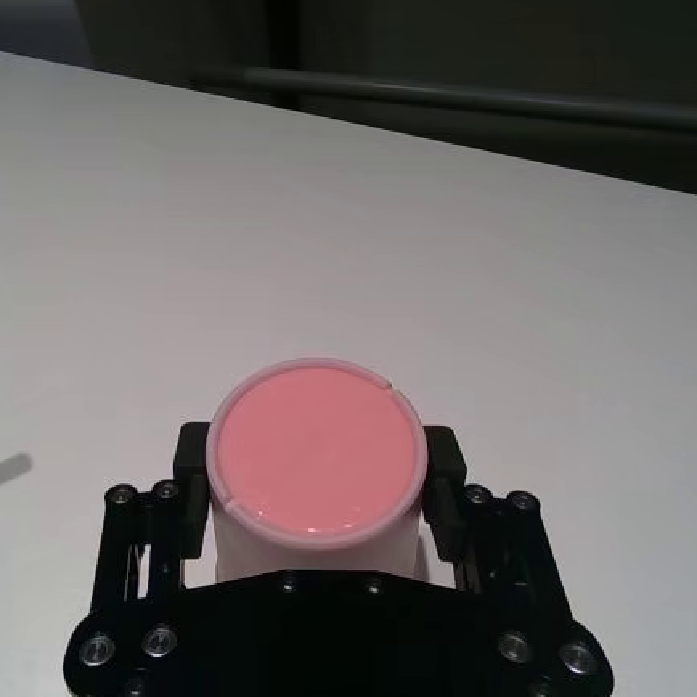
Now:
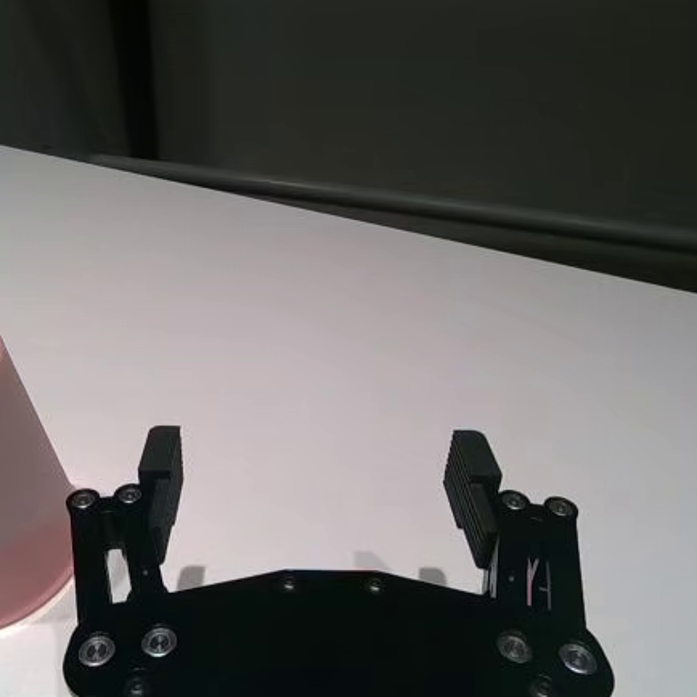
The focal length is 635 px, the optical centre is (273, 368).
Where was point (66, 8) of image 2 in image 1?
out of view
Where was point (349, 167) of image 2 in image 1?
[524, 61]
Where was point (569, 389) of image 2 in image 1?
out of view
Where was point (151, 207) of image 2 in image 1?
[375, 168]
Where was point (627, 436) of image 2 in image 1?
out of view
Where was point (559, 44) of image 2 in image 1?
out of view
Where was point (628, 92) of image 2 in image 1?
out of view
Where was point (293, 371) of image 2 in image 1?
[589, 390]
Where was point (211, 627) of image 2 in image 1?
on the gripper
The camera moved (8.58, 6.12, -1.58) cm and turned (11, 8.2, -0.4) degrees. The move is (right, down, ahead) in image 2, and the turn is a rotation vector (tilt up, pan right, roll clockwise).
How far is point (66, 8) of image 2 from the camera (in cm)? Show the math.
Same point in image 1: out of view, so can't triangulate
Depth: about 76.4 cm
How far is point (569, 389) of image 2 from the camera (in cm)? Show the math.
Same point in image 1: out of view, so can't triangulate
Depth: about 28.4 cm
